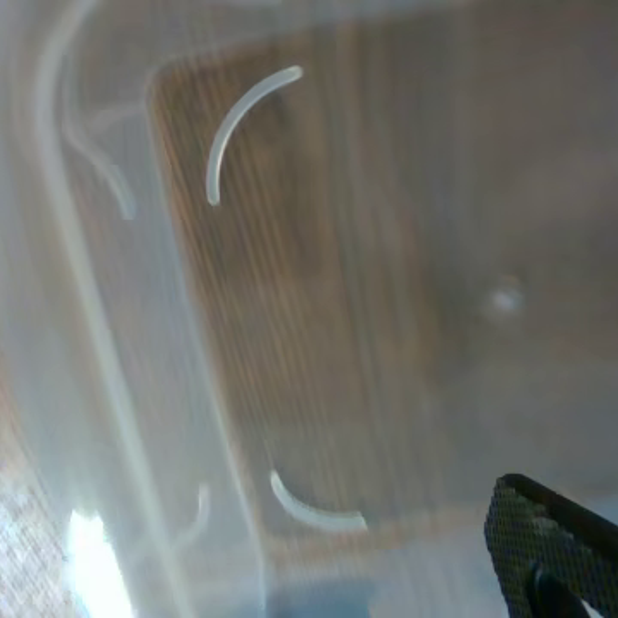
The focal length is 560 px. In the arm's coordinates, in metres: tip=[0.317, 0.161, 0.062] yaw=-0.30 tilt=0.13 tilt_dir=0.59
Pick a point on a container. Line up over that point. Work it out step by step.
Container: pixel (369, 232)
Going straight down, the gripper lands at: (206, 339)
Gap right in the image ≈ 0.046 m
Gap up in the image ≈ 0.031 m
Image right, in the arm's axes = (cos(yaw), sin(yaw)) = (cos(-0.30), sin(-0.30)) = (0.955, -0.296)
Image up, in the arm's axes = (-sin(yaw), cos(yaw)) = (0.296, 0.955)
Move = gap right * image right + gap up * image up = 0.046 * (0.955, -0.296) + 0.031 * (0.296, 0.955) = (0.053, 0.016) m
Goal = tip + move = (0.317, 0.161) + (0.053, 0.016) = (0.370, 0.177) m
Distance to move = sqrt(0.053^2 + 0.016^2) = 0.055 m
Lined up to begin with (within 0.02 m)? 0.055 >= 0.02, so no
